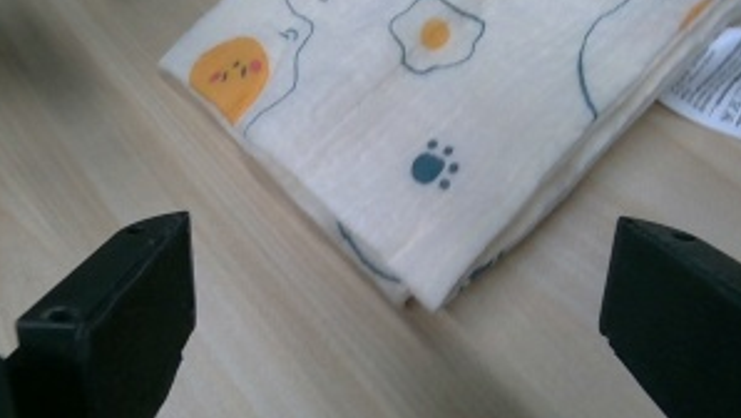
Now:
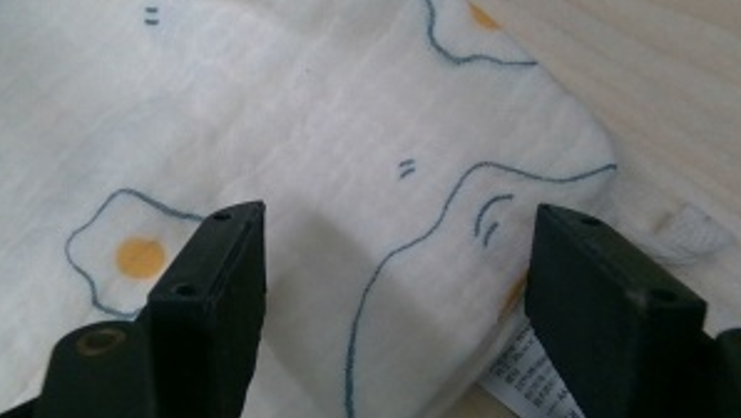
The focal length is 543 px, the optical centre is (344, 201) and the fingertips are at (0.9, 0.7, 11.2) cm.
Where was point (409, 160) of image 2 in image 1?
out of view
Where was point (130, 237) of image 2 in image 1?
[432, 18]
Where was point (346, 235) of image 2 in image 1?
[568, 19]
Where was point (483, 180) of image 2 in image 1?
out of view
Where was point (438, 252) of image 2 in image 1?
[632, 5]
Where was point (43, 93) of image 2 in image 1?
out of view
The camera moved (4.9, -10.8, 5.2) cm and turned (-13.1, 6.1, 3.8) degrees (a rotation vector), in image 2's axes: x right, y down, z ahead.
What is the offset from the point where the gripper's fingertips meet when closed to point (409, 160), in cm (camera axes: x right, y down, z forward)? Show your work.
In image 1: out of view, so can't triangulate
Depth by eye ≈ 10.9 cm
Right of the camera = (x - centre x) * depth / focal length = (409 - 344) * 10.9 / 543 = 1.3 cm
Down from the camera = (y - centre y) * depth / focal length = (160 - 201) * 10.9 / 543 = -0.8 cm
From the fingertips = (right, down, depth) - fingertips = (1.3, -0.8, 10.9) - (0.9, 0.7, 11.2) = (0.4, -1.5, -0.3) cm
Between the fingers? maybe
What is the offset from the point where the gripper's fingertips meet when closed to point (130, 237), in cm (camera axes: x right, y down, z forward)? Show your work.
In image 1: (432, 18)
Lens distortion: small
With the camera's turn undone = (432, 18) rotated by (13.1, -6.1, -3.8) degrees = (362, -136)
Disparity in y = -136 - 237 = -373 px
Pixels from centre = -136 - 201 = -337 px
Depth = (focal length * move down - pixels from centre * move ahead) / disparity = (543 * (-10.8) - (-337) * 5.2) / (-373) = (-5864.4 - (-1752.4)) / (-373) = -4112 / (-373) = 11.0 cm
Right of the camera = (x - centre x) * depth / focal length = (130 - 344) * 11.0 / 543 = -4.3 cm
Down from the camera = (y - centre y) * depth / focal length = (237 - 201) * 11.0 / 543 = 0.7 cm
From the fingertips = (right, down, depth) - fingertips = (-4.3, 0.7, 11.0) - (0.9, 0.7, 11.2) = (-5.2, 0.0, -0.2) cm
Between the fingers? no
